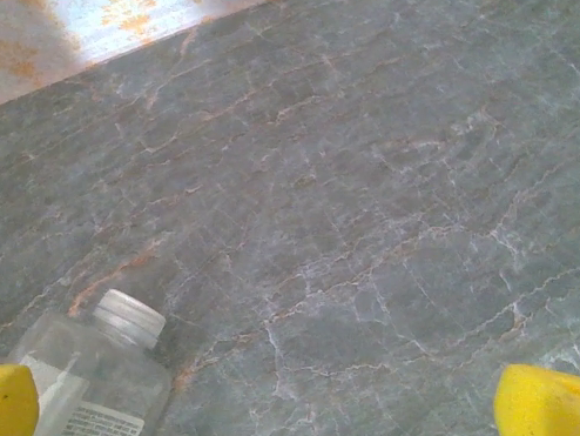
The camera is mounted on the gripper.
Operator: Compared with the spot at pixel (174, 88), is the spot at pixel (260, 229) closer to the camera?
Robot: yes
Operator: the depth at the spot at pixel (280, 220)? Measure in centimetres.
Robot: 32.0
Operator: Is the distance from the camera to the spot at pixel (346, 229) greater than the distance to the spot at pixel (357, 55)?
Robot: no
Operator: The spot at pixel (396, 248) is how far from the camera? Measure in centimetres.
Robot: 28.6
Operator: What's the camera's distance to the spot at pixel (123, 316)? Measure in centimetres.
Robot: 25.3
